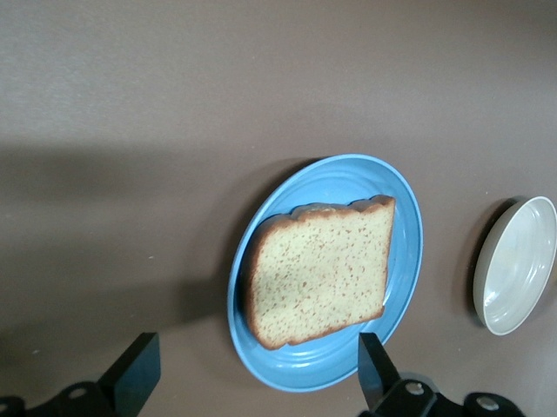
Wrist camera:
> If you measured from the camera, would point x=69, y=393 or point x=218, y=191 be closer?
point x=69, y=393
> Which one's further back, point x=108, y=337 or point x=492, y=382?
point x=492, y=382
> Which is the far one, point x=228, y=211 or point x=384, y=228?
point x=384, y=228
